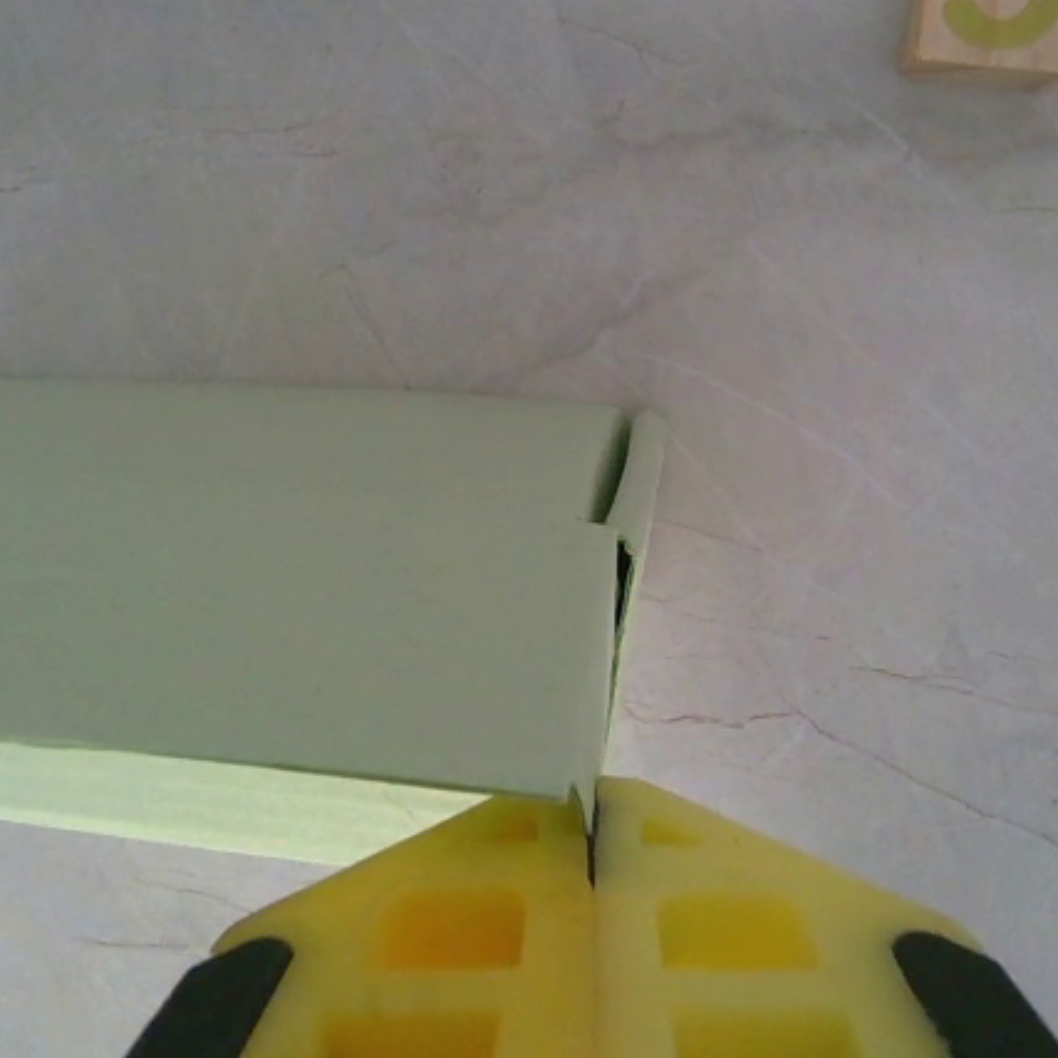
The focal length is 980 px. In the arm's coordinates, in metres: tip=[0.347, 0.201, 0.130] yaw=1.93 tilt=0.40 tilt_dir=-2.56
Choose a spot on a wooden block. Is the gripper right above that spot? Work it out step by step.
Wooden block: at (999, 16)
Spot straight below the gripper: (636, 590)
Gap right in the image: about 0.068 m
Gap up in the image: about 0.109 m
Image right, in the arm's axes = (cos(yaw), sin(yaw)) = (cos(1.93), sin(1.93)) = (-0.352, 0.936)
Image up, in the arm's axes = (-sin(yaw), cos(yaw)) = (-0.936, -0.352)
Move = gap right * image right + gap up * image up = 0.068 * (-0.352, 0.936) + 0.109 * (-0.936, -0.352) = (-0.126, 0.025) m
New position = tip + move = (0.347, 0.201) + (-0.126, 0.025) = (0.221, 0.226) m
Distance to move = sqrt((-0.126)^2 + 0.025^2) = 0.128 m
Lined up (within 0.02 m)? 0.128 >= 0.02, so no
